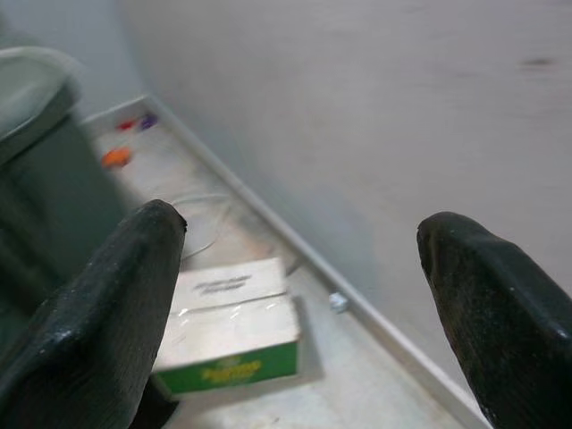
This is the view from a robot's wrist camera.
The z-distance from the camera to pixel column 388, row 58 is 421 mm.
Pixel column 339, row 314 has a depth from the camera of 857 mm.
Pixel column 172, row 22 sits 892 mm from the camera.
Along the optical axis, pixel column 298, row 280 is offset behind pixel column 524, row 357 by 866 mm.
The picture puts pixel column 214, row 256 at a depth of 1004 mm.
The distance from the camera to pixel column 93, row 269 comes out to 68 mm.
